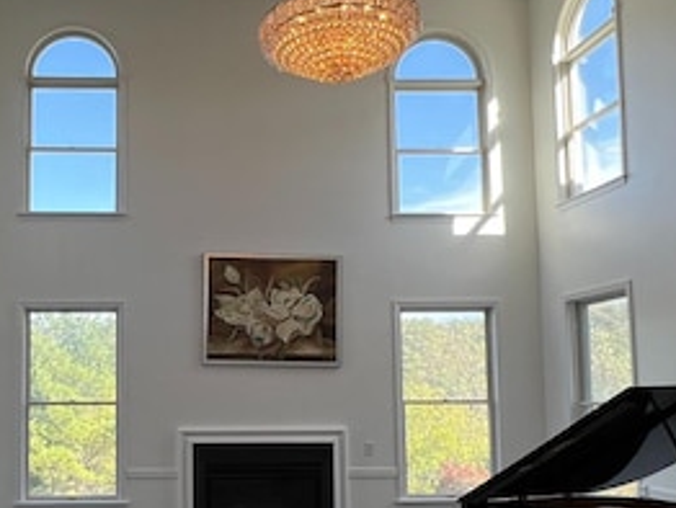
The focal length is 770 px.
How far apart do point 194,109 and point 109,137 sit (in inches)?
32.8

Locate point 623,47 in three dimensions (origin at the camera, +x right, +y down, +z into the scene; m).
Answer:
(2.04, -1.51, 6.61)

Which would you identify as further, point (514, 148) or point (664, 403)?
point (514, 148)

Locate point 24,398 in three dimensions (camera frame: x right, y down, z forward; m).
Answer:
(-2.79, 1.28, 6.41)

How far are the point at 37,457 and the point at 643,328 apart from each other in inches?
196

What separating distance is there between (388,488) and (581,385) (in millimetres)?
1859

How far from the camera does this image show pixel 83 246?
6.76 m

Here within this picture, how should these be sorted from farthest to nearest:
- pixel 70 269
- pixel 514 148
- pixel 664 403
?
1. pixel 514 148
2. pixel 70 269
3. pixel 664 403

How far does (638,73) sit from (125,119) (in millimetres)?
4122

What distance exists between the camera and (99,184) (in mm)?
6957

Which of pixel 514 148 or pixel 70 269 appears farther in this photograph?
pixel 514 148

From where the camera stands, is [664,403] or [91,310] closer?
[664,403]

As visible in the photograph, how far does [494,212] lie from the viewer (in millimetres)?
7747

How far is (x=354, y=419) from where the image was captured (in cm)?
707

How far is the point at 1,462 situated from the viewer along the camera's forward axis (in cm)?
622

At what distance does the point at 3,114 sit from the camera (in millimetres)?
6759

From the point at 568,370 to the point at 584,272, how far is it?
855mm

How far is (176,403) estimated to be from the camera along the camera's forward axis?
672 cm

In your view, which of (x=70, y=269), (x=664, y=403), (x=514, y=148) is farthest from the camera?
(x=514, y=148)

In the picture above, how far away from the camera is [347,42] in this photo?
13.4 ft

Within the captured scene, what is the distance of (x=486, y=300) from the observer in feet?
24.8

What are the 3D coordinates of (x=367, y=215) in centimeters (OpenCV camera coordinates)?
(21, -33, 747)

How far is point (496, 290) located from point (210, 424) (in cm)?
294
